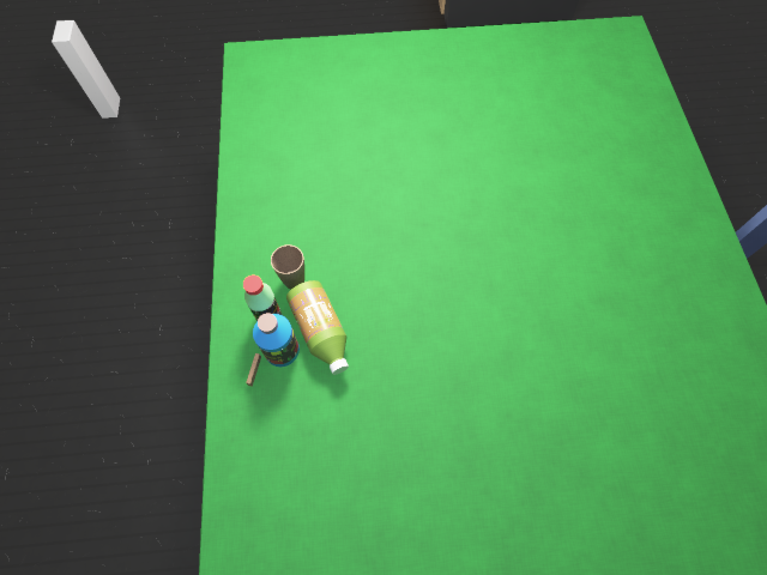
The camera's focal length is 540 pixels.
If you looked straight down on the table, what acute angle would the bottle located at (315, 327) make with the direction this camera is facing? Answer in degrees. Around 26°
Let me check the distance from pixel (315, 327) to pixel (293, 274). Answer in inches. Around 4 in
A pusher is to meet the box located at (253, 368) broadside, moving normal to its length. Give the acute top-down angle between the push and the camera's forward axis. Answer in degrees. Around 79°
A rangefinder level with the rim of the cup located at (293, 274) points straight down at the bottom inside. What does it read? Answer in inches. Around 3 in
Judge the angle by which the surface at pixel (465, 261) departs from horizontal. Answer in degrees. Around 0°
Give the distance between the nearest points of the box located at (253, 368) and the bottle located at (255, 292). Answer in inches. Around 2 in
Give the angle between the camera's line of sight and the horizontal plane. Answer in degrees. Around 65°
